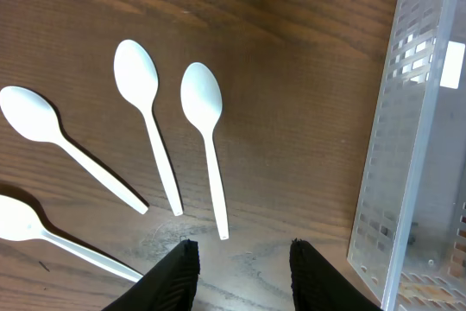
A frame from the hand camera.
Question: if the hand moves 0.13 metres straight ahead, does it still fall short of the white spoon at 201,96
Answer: yep

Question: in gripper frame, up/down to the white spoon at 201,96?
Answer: 0.006 metres up

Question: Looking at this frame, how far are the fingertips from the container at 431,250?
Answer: 0.287 metres

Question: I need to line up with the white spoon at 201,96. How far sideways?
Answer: 0.037 metres left

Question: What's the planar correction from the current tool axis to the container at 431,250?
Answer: 0.200 metres right, then 0.144 metres down

